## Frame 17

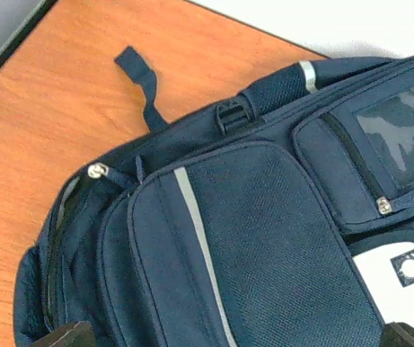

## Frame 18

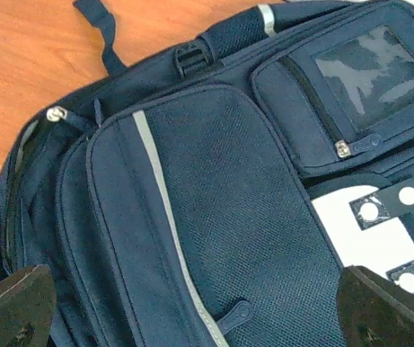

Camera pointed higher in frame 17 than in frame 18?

yes

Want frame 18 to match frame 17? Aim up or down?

up

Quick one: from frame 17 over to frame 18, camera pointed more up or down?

down

